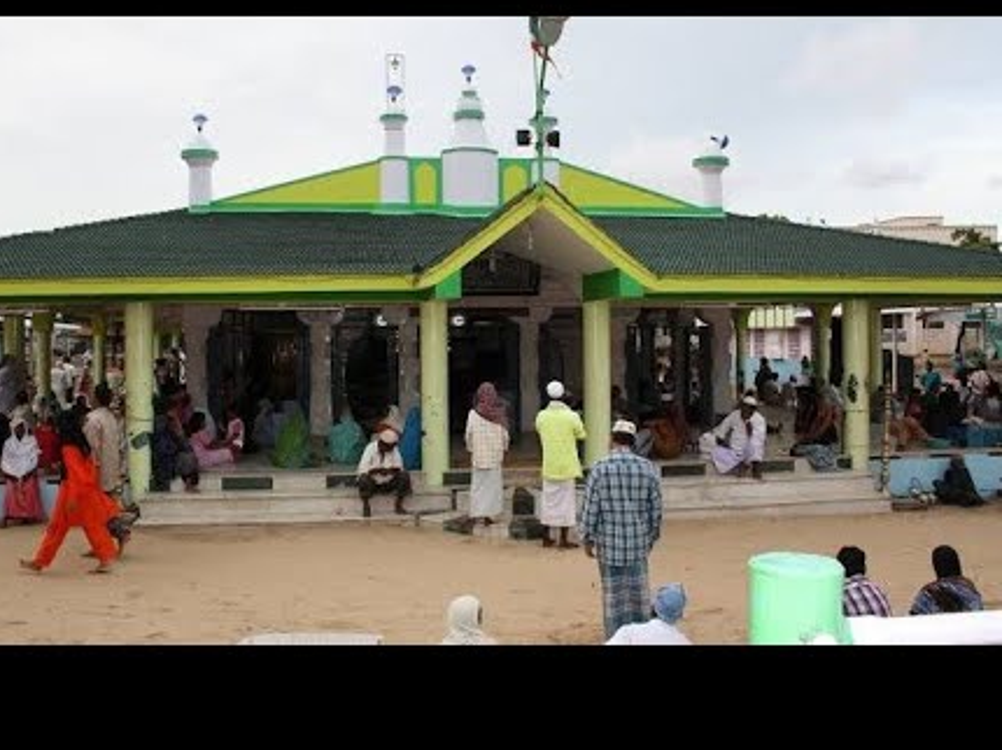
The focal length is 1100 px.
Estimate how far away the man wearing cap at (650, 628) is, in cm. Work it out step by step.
Edge pixels: (605, 643), (690, 643)
Real size ≈ 38.7 cm
Size in pixels = 690 - 605 = 85 px
Depth = focal length × real size / size in pixels = 1100 × 38.7 / 85 = 500.8 cm
